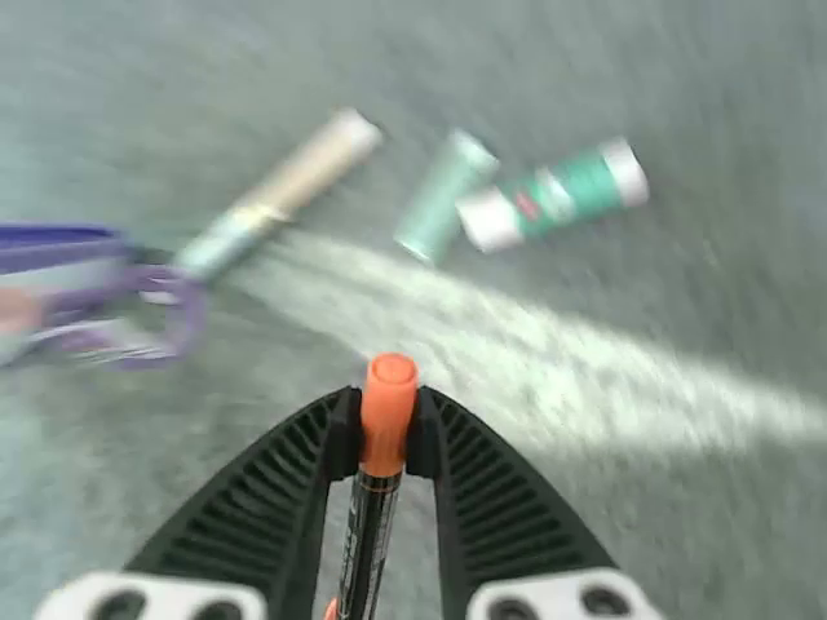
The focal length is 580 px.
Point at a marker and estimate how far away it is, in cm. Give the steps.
Position in the image: (385, 415)
Edges: (352, 483), (397, 491)
Apparent size = √((397 − 352)² + (491 − 483)²) = 46 px
Actual size ≈ 1.0 cm
Distance from the camera = focal length × actual size ÷ apparent size = 580 × 1.0 ÷ 46 = 12.6 cm
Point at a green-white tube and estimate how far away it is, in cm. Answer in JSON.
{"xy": [556, 196], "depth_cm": 26.1}
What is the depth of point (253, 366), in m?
0.290
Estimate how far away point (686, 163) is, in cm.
27.2
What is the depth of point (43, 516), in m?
0.295
